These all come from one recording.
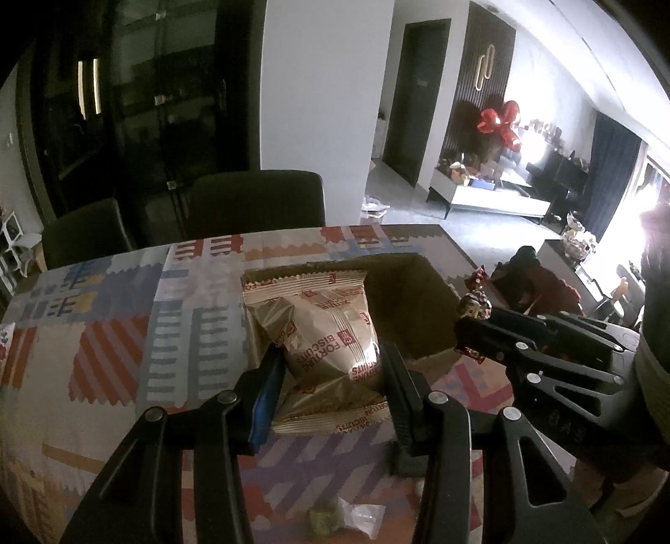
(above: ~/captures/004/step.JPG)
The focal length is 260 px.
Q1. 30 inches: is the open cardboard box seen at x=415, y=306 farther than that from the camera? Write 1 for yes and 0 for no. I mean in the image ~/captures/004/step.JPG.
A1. 0

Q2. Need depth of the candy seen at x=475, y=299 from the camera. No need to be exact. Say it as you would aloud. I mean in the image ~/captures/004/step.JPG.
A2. six inches

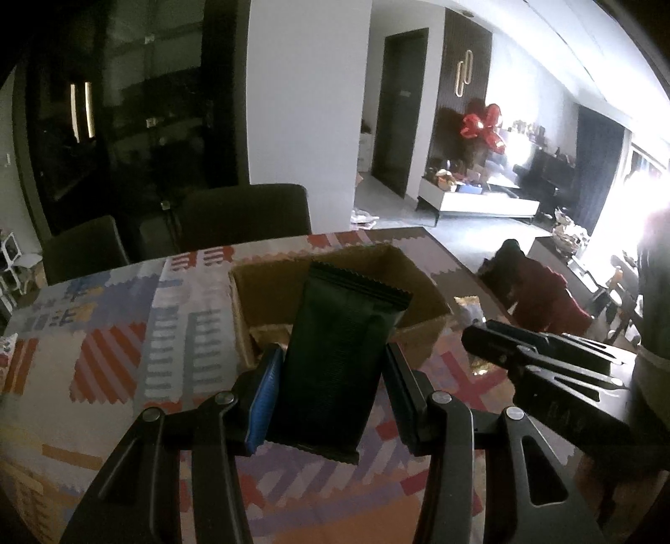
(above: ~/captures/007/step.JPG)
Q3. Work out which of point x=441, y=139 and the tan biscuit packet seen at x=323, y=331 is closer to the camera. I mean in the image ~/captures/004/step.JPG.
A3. the tan biscuit packet seen at x=323, y=331

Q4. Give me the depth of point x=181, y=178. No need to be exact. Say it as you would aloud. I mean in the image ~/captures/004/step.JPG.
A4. forty-six inches

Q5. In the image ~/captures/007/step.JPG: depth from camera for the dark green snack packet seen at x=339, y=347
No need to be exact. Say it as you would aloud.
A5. five inches

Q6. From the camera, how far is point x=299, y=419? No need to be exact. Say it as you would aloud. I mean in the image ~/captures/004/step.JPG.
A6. four inches

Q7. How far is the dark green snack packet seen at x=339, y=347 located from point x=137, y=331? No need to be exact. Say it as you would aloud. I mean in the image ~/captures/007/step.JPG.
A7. eighteen inches

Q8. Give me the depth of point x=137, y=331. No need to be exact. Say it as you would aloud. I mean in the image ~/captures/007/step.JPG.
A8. fifteen inches

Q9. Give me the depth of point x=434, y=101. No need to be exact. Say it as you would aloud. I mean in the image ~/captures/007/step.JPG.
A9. seventy-two inches

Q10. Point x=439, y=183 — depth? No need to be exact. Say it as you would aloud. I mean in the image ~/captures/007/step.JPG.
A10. eighty-two inches

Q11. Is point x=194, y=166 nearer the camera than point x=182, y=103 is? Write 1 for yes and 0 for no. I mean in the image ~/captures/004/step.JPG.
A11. 0

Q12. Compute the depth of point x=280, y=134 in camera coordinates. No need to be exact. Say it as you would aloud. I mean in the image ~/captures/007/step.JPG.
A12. forty-three inches

